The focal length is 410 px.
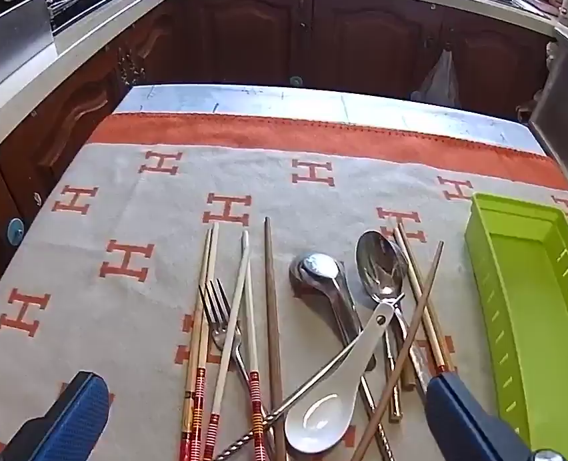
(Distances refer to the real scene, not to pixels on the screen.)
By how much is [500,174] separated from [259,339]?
38.8 cm

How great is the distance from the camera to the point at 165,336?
11.95 inches

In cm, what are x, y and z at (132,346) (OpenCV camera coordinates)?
(-11.8, 8.9, 29.4)

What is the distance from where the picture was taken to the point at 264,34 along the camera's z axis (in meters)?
1.06

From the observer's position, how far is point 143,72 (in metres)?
0.81

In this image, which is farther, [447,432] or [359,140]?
[359,140]

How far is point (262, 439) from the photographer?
23.8 cm

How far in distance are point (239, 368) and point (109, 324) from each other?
115mm

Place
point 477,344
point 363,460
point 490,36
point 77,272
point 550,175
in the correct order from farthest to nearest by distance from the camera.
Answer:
point 490,36
point 550,175
point 77,272
point 477,344
point 363,460

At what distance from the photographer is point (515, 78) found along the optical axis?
3.474 feet

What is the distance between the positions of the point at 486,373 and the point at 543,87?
116.4cm

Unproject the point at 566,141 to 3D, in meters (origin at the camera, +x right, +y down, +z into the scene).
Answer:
(0.768, -0.253, 0.906)

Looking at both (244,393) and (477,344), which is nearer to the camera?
(244,393)

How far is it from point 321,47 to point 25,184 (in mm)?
878

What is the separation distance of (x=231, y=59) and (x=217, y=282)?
37.35 inches

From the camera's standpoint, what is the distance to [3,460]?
0.202ft

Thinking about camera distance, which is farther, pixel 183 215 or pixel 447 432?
pixel 183 215

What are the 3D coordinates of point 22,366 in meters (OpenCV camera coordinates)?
(-0.211, 0.107, 0.269)

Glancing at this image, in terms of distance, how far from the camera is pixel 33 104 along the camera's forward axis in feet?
1.45

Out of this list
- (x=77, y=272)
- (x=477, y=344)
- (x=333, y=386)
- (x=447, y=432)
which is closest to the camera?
(x=447, y=432)

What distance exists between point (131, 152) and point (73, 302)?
0.22 m

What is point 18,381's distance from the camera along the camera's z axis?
0.853 feet

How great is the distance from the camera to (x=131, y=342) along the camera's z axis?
297mm
